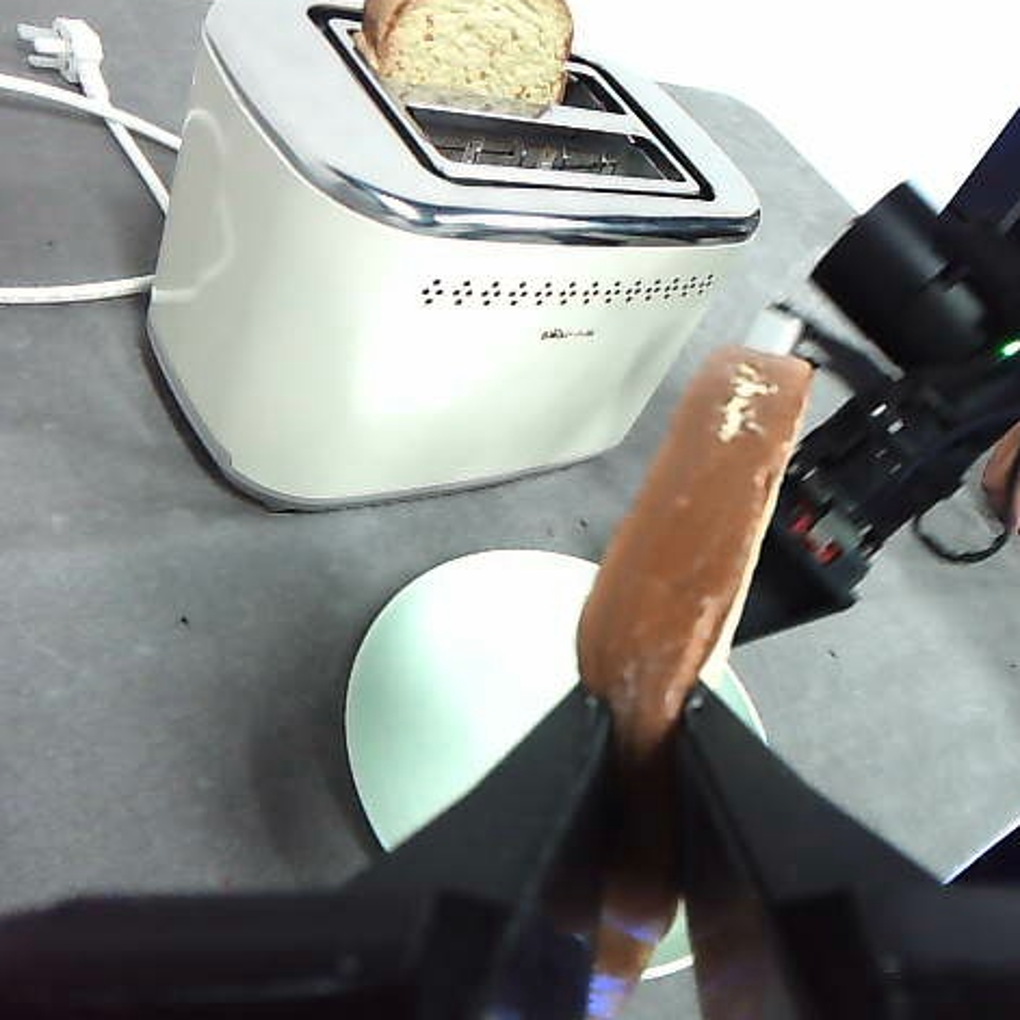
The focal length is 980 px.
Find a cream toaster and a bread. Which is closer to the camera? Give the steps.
Cream toaster: pixel (414, 295), depth ≈ 37.3 cm
Bread: pixel (462, 35), depth ≈ 42.0 cm
Comparison: 37.3 < 42.0
Closer: cream toaster
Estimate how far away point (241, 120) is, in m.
0.359
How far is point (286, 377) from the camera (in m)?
0.398
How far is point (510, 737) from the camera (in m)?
0.428
